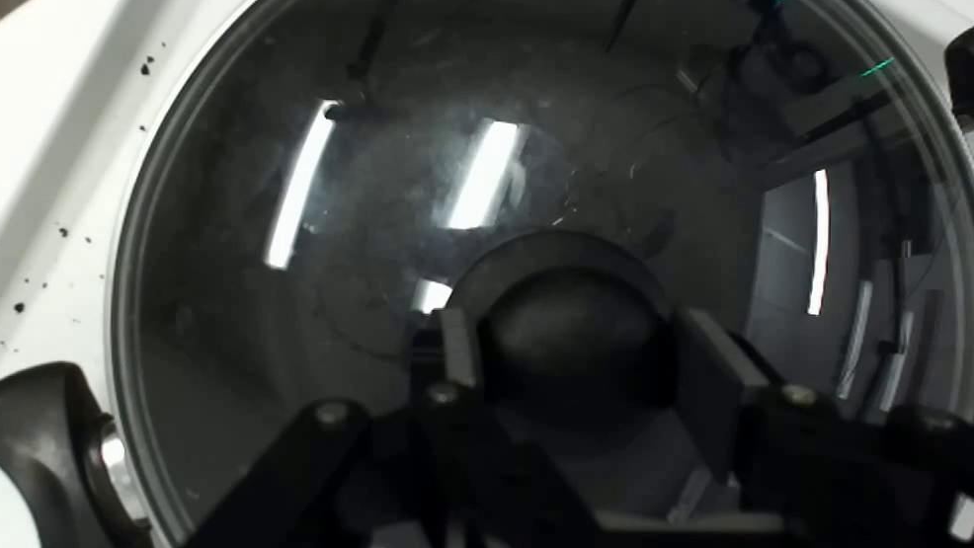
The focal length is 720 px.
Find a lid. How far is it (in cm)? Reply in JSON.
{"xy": [504, 82], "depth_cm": 24.5}
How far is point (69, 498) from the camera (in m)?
0.22
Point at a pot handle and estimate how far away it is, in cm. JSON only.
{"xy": [30, 423], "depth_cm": 21.9}
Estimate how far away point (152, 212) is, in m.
0.23
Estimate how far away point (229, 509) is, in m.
0.10
